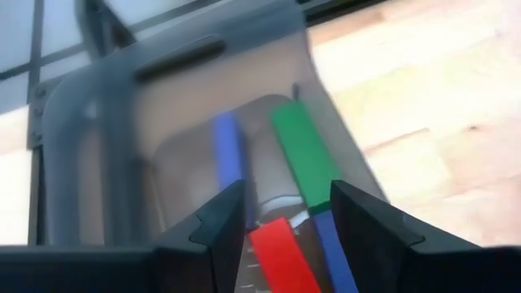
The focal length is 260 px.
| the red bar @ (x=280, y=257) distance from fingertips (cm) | 5.7 |
